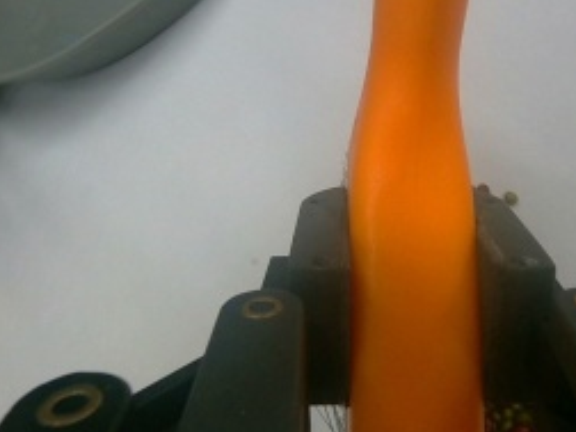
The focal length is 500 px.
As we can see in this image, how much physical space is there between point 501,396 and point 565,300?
0.020 metres

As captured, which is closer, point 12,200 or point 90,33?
point 90,33

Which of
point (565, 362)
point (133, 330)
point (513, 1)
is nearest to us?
point (565, 362)

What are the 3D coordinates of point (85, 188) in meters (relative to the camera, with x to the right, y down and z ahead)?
(-0.098, -0.013, 0.262)

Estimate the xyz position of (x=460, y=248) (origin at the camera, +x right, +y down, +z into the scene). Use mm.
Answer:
(27, 5, 75)

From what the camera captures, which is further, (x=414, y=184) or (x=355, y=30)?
(x=355, y=30)

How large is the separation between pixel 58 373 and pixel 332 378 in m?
0.195

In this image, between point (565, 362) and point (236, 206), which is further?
point (236, 206)

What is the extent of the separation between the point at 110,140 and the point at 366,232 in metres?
0.218

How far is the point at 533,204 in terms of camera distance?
0.546 ft

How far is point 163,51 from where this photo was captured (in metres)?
0.271

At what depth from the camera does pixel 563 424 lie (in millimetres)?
62

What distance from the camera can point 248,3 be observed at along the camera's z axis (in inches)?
10.13

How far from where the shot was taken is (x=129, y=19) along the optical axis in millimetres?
252

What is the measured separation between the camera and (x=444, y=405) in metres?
0.073

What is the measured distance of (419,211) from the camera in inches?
2.85

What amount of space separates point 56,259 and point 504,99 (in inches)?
8.51

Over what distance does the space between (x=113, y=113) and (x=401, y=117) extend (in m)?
0.228

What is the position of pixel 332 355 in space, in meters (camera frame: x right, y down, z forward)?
(0.007, 0.022, 0.076)

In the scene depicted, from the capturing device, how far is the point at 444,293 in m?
0.074

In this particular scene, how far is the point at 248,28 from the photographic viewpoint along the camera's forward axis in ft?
0.827

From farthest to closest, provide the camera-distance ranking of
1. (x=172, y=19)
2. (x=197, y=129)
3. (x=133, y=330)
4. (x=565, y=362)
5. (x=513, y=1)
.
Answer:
(x=172, y=19)
(x=197, y=129)
(x=133, y=330)
(x=513, y=1)
(x=565, y=362)

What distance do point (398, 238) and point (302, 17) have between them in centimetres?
19.3
